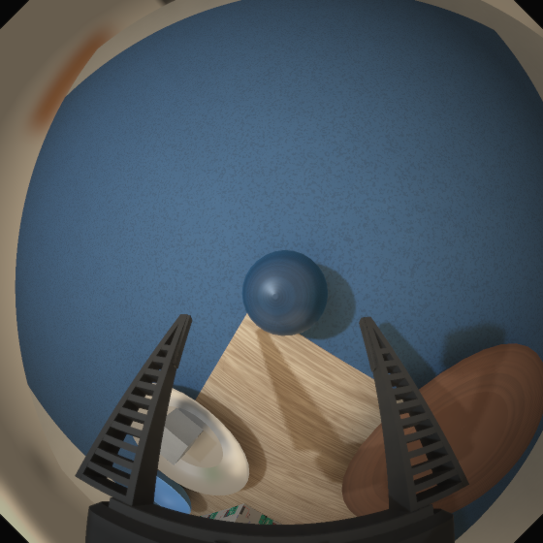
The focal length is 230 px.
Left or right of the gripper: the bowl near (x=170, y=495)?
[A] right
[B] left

B

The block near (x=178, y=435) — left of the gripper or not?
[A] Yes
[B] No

A

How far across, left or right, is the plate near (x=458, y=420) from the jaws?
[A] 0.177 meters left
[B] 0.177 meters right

B

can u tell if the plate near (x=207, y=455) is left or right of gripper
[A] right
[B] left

B

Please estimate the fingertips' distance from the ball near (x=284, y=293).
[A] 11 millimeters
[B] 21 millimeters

B

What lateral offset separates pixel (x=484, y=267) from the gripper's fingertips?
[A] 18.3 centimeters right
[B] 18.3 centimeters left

A

